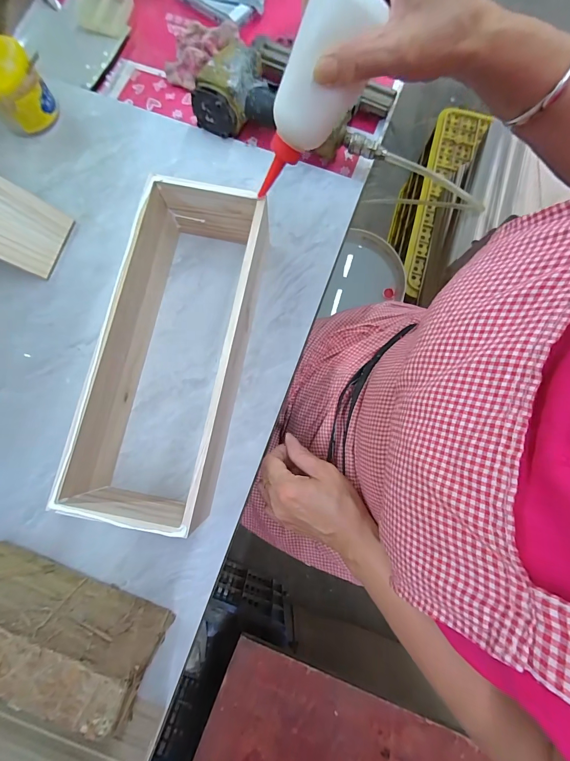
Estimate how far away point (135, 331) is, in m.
0.307
